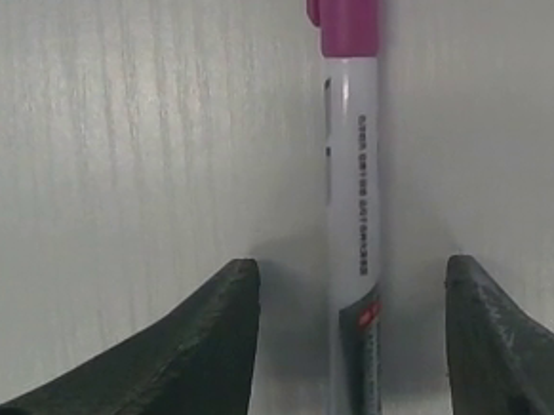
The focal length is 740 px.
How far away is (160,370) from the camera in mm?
93

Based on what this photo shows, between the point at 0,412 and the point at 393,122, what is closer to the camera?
the point at 0,412

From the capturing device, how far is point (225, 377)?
0.12 meters

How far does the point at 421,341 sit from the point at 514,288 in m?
0.02

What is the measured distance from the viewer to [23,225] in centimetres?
16.1

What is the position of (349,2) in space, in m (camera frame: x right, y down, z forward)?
(0.013, -0.037, 0.132)

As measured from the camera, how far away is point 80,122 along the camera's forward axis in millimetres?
154

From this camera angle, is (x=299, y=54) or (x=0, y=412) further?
(x=299, y=54)

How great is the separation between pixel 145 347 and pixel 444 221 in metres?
0.07

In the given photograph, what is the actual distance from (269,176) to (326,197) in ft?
0.04

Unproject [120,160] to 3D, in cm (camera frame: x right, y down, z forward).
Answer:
(-3.1, -1.0, 15.5)

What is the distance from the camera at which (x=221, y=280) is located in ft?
0.43

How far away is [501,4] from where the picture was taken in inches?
5.39

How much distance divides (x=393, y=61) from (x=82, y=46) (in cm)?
6.1

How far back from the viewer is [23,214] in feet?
0.53

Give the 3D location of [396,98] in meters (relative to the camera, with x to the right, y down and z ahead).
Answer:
(0.024, -0.022, 0.144)

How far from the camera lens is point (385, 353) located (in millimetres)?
156

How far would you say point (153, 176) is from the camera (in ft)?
0.51

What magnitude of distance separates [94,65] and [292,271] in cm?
5.7

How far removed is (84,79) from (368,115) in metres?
0.06

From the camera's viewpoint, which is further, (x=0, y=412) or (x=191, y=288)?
(x=191, y=288)
